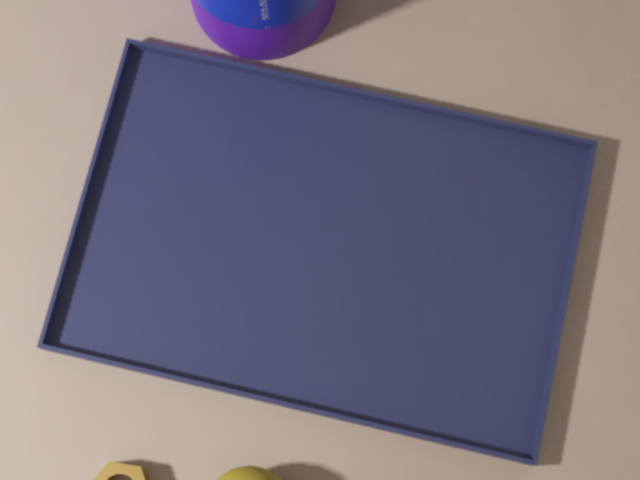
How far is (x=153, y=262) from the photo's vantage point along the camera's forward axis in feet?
1.753

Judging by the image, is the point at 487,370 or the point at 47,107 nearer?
the point at 487,370

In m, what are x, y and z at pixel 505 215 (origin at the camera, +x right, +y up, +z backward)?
(0.091, 0.012, -0.538)

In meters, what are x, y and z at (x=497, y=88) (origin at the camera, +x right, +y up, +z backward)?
(0.090, 0.077, -0.555)

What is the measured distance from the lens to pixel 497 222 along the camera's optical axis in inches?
21.15

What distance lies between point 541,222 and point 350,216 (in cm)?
9.4

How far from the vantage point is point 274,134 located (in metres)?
0.548

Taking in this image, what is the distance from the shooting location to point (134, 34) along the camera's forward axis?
563 millimetres

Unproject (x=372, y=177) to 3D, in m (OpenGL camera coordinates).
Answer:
(0.026, 0.031, -0.543)

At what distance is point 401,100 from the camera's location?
543 mm

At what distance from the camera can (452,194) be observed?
21.28 inches

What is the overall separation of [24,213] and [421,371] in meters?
0.210

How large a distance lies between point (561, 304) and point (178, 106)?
0.698 feet

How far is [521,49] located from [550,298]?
130 millimetres

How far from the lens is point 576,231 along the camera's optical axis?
0.528 meters

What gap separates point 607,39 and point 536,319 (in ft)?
0.496

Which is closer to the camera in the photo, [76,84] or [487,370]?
[487,370]

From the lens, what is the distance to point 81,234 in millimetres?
538

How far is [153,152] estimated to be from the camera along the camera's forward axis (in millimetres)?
546

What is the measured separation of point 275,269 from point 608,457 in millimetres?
181
